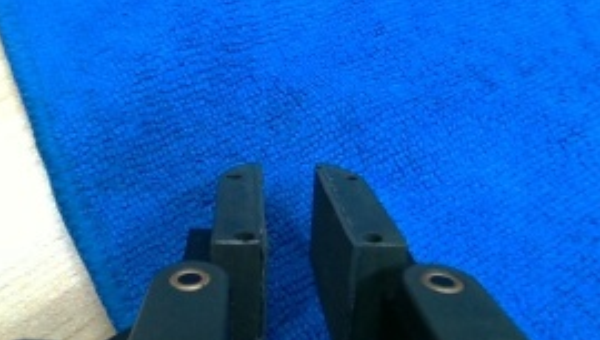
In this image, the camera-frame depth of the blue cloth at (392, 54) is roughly 17.6 cm.
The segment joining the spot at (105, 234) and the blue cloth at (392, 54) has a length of 11.6 cm.
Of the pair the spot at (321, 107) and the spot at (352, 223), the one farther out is the spot at (321, 107).
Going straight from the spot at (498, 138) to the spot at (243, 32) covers 9.4 cm.
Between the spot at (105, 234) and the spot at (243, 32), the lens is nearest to the spot at (105, 234).
